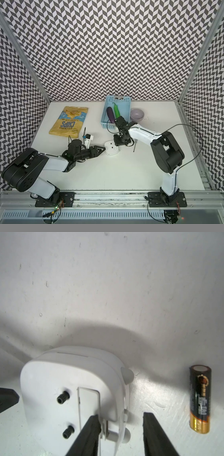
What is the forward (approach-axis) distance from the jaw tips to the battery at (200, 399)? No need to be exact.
1 centimetre
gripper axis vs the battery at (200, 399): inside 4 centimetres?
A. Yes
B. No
B. No
